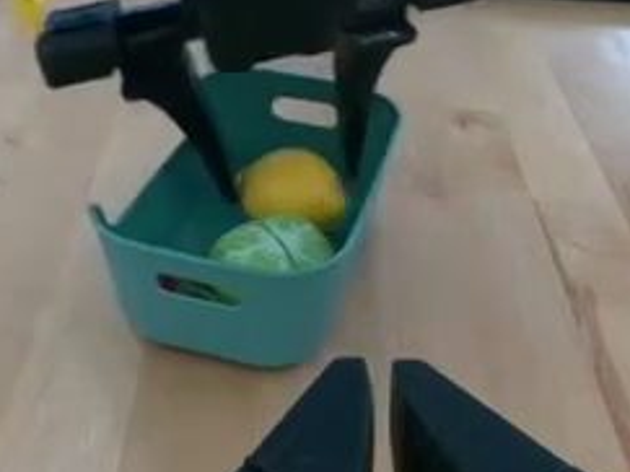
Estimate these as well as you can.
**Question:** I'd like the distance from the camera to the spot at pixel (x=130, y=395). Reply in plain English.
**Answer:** The distance from the camera to the spot at pixel (x=130, y=395) is 31.8 centimeters.

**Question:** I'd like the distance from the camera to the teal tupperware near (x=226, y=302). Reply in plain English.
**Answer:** The distance from the camera to the teal tupperware near (x=226, y=302) is 30.8 centimeters.

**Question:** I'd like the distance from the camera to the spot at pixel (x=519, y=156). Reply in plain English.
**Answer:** The distance from the camera to the spot at pixel (x=519, y=156) is 47.6 centimeters.

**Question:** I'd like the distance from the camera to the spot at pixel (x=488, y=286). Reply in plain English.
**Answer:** The distance from the camera to the spot at pixel (x=488, y=286) is 38.1 centimeters.

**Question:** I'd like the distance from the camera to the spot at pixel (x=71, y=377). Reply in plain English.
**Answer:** The distance from the camera to the spot at pixel (x=71, y=377) is 32.3 centimeters.

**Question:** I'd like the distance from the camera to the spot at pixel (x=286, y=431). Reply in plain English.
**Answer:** The distance from the camera to the spot at pixel (x=286, y=431) is 8.2 centimeters.

